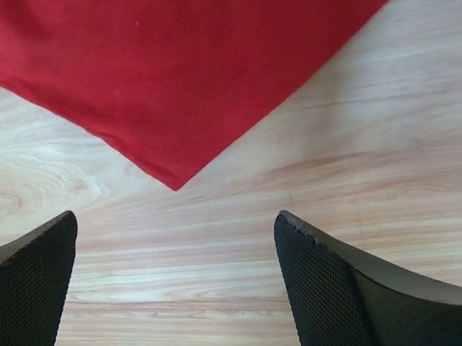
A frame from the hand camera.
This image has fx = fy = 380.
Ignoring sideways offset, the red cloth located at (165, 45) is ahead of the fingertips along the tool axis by five centimetres.
